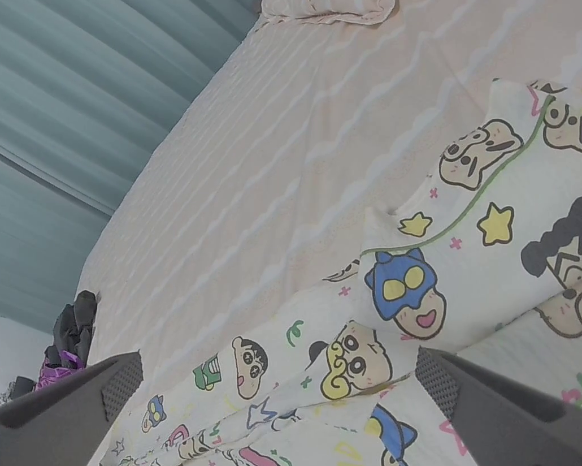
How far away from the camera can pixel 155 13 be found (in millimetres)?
1069

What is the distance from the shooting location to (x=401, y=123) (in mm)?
235

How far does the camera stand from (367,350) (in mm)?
148

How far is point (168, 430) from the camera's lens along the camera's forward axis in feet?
0.871

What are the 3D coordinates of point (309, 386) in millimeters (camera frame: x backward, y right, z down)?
(-160, 11, 89)

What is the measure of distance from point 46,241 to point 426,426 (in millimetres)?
2202

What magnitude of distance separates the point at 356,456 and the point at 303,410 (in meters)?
0.039

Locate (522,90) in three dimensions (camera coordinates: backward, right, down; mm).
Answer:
(-130, 134, -78)

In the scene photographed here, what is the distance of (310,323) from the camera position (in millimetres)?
203

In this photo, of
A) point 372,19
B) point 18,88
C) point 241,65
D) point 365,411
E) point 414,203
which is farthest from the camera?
point 18,88

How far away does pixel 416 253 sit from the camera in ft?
0.515

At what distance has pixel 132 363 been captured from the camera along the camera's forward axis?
8.5 cm

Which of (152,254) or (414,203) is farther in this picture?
(152,254)

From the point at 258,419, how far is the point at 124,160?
1.656 meters

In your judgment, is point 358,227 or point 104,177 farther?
point 104,177

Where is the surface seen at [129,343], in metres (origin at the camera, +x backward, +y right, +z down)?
(-0.456, -0.281, 0.199)

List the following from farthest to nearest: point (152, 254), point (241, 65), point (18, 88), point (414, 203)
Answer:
point (18, 88), point (241, 65), point (152, 254), point (414, 203)

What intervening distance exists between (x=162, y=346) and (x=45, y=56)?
5.099 feet

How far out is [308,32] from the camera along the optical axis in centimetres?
49.9

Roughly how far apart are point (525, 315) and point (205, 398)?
0.263m

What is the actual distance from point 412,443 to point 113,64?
1.651 meters

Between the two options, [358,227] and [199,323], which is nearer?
[358,227]

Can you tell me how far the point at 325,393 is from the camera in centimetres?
15.1
